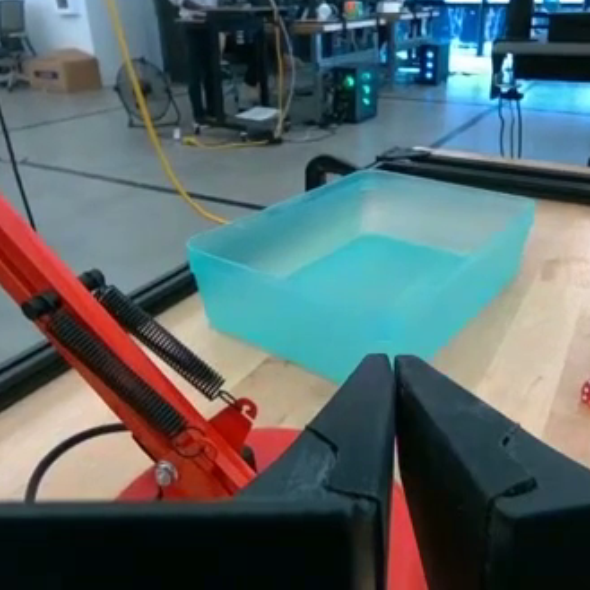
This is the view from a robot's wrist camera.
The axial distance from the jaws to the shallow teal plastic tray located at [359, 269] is 410 millimetres.
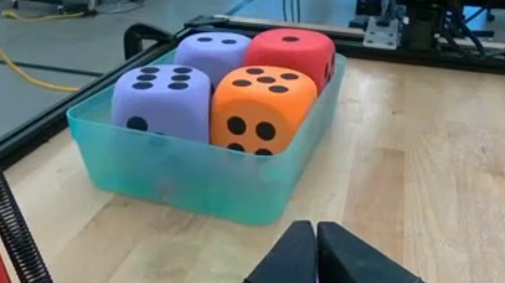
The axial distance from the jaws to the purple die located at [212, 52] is 379 millimetres.
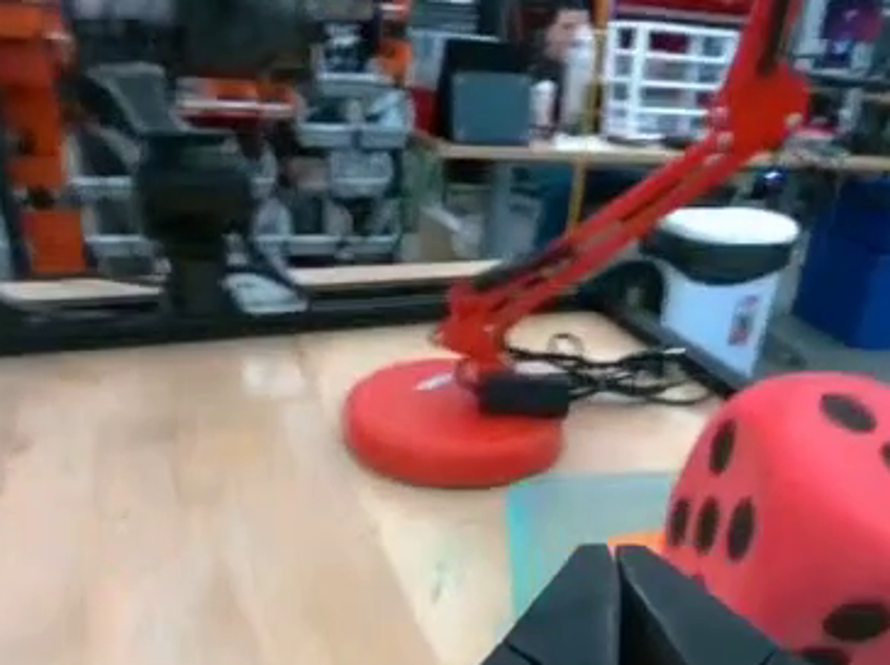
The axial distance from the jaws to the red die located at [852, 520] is 79 millimetres.
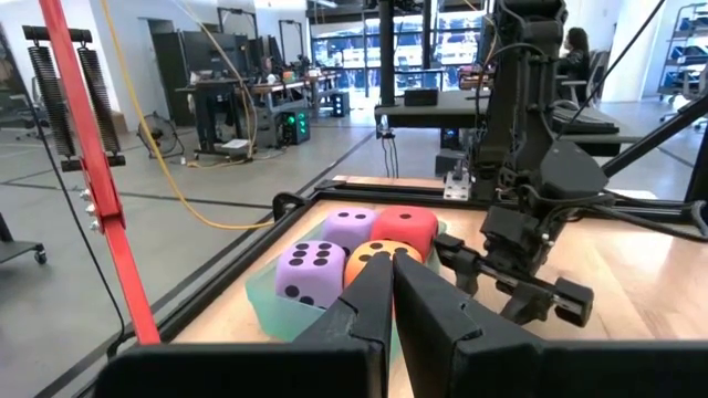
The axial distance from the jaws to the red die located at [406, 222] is 331 millimetres.
